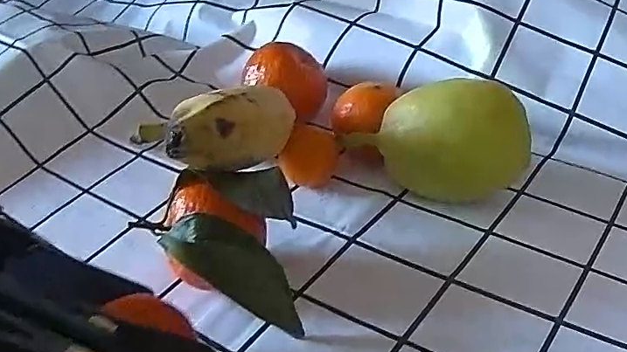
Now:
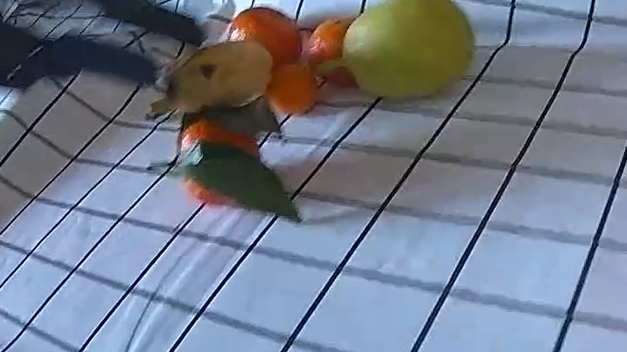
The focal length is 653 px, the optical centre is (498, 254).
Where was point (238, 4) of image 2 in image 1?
[260, 31]
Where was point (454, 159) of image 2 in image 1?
[491, 293]
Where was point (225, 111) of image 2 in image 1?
[231, 175]
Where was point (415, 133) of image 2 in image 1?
[447, 246]
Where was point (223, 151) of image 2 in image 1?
[224, 231]
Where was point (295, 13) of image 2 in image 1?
[324, 59]
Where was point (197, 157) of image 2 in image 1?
[192, 233]
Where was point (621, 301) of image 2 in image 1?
out of view
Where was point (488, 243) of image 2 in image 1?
out of view
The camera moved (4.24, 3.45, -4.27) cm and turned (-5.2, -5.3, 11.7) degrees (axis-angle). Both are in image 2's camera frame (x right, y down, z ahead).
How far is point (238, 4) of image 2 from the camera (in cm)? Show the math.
In image 1: (260, 31)
Lens distortion: too large to triangulate
Depth by eye ≈ 42.1 cm
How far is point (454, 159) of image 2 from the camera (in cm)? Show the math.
In image 1: (491, 293)
Lens distortion: small
Corrected for the turn = (491, 293) rotated by (5.2, 5.3, -11.7) degrees = (553, 229)
Parallax in x = 553 - 454 = 99 px
Pixels from centre = 553 - 498 = 55 px
Depth = (focal length * move right - pixels from centre * move ahead) / parallax = (653 * 4.24 - 55 * (-4.27)) / 99 = (2768.72 - (-234.85)) / 99 = 3003.57 / 99 = 30.3 cm
